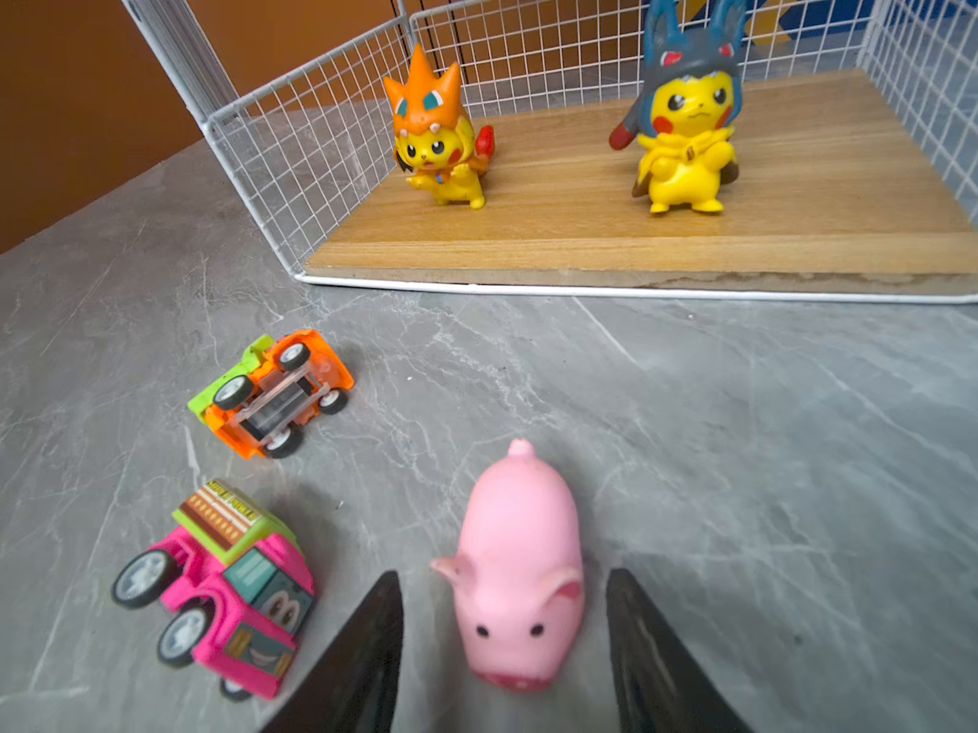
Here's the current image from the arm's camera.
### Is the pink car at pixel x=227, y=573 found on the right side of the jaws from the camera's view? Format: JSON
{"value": false}

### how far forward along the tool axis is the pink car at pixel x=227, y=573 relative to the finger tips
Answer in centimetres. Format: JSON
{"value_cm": 0.9}

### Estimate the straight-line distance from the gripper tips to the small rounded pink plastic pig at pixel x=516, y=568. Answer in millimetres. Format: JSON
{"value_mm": 9}

